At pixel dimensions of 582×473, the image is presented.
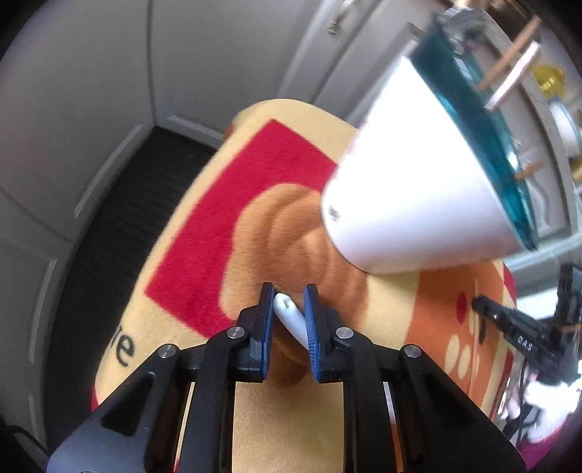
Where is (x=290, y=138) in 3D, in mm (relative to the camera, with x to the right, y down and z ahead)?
(2, -84, 176)

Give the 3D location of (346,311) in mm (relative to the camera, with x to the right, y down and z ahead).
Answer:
(40, 51, 144)

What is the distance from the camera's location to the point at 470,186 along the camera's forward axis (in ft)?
0.182

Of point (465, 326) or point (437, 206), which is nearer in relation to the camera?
point (437, 206)

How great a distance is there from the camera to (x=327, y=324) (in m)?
0.086

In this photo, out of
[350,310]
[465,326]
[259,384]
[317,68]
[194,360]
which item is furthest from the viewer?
[317,68]

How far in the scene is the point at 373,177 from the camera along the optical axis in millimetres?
98

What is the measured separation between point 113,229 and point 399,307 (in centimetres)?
70.3

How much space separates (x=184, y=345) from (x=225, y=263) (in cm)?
5.4

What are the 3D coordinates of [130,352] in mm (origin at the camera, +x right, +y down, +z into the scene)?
(-90, 66, 92)

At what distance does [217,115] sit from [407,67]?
59.6 cm

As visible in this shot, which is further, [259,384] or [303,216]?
[303,216]

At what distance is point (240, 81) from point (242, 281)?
48.4 centimetres

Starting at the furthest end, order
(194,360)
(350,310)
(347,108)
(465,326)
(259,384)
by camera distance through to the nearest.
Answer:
(347,108) > (465,326) > (350,310) > (259,384) > (194,360)

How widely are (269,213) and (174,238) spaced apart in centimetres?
6.3

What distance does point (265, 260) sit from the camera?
13.7 cm

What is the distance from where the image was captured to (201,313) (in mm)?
115

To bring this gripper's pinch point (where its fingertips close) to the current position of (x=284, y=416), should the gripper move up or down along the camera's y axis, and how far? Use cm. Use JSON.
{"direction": "down", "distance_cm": 7.7}

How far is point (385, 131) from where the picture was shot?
82mm

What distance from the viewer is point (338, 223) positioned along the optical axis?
141 mm

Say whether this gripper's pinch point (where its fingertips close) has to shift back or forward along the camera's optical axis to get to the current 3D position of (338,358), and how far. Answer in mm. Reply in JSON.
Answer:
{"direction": "back", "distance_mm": 60}

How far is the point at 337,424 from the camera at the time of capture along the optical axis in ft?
0.376

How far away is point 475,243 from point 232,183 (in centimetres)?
14.5

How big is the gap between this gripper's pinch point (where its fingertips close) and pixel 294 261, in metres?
0.024

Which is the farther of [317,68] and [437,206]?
[317,68]

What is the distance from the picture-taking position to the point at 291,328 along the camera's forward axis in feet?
0.380

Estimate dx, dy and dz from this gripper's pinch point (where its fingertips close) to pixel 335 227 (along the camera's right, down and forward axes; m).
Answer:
(0.032, -0.042, 0.015)
